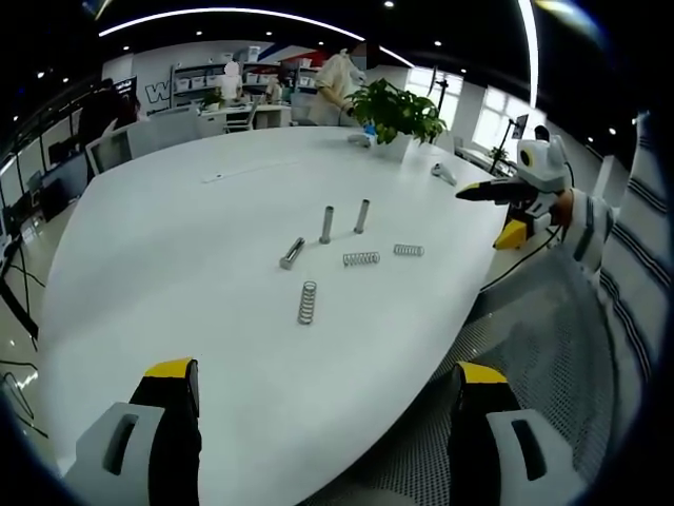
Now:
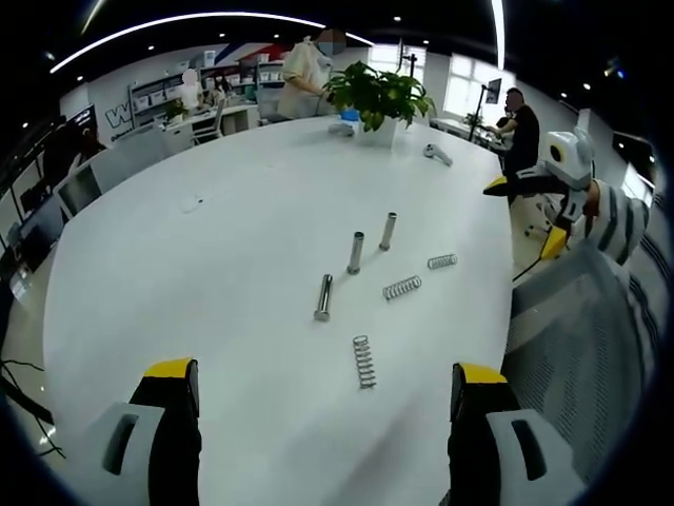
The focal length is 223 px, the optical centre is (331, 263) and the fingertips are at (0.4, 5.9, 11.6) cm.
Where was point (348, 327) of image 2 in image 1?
[305, 278]
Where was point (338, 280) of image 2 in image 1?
[309, 245]
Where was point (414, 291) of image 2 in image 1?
[372, 264]
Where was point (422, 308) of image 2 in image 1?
[376, 280]
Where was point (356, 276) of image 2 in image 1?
[326, 245]
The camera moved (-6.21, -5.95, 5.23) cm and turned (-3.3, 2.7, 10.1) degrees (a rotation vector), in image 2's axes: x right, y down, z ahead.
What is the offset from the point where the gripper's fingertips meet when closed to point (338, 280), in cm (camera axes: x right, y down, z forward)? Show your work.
Match in image 1: (309, 245)
Lens distortion: small
Corrected for the turn = (309, 245) rotated by (3.3, -2.7, -10.1) degrees = (294, 237)
Disparity in x = 294 - 338 = -44 px
Pixels from centre = 294 - 331 = -37 px
Depth = (focal length × move right - pixels from centre × move ahead) / disparity = (223 × (-6.21) - (-37) × 5.23) / (-44) = (-1384.83 - (-193.51)) / (-44) = -1191.32 / (-44) = 27.1 cm
Right of the camera = (x - centre x) × depth / focal length = (338 - 331) × 27.1 / 223 = 0.9 cm
Down from the camera = (y - centre y) × depth / focal length = (280 - 263) × 27.1 / 223 = 2.1 cm
Offset = (right, down, depth) - fingertips = (0.9, 2.1, 27.1) - (0.4, 5.9, 11.6) = (0.5, -3.8, 15.5) cm
If I closed now, would that point be between the fingertips? no
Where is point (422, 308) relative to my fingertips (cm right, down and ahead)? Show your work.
Match in image 1: (376, 280)
Lens distortion: too large to triangulate
Depth ≈ 25.1 cm
Right of the camera ≈ 11.1 cm
Down from the camera ≈ 5.5 cm
Offset = (right, down, depth) - fingertips = (11.1, 5.5, 25.1) - (0.4, 5.9, 11.6) = (10.7, -0.4, 13.5) cm
If I closed now, would that point be between the fingertips? no
